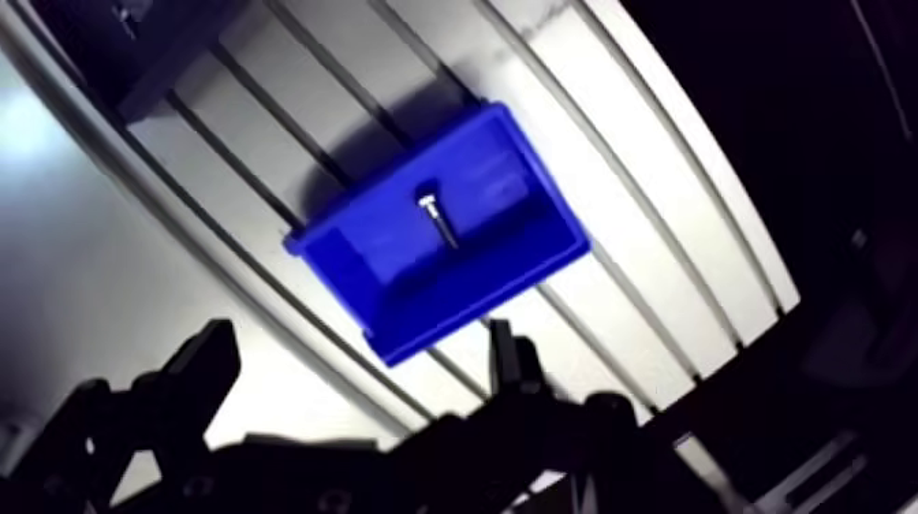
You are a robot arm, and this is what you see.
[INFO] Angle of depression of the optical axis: 68 deg
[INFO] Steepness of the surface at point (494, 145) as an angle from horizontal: 3 deg
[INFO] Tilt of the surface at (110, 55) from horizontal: 1 deg
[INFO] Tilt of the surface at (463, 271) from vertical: 9 deg
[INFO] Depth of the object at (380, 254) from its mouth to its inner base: 0.073 metres
